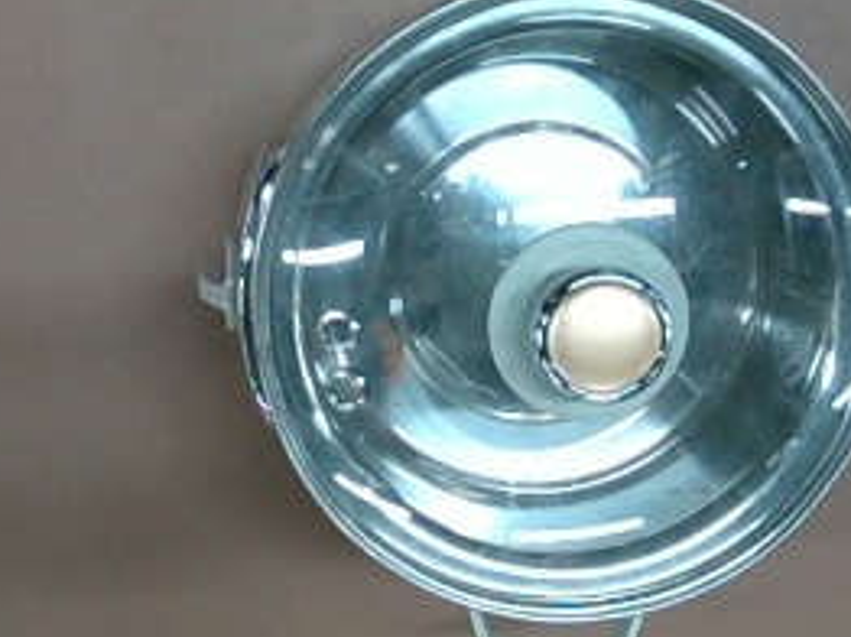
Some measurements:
Is the steel pot at pixel x=557, y=284's width bigger than 15 centimeters? Answer: Yes
Quick one: depth of the steel pot at pixel x=557, y=284, in centimeters? Roughly is fine. Answer: Close to 42 centimeters.
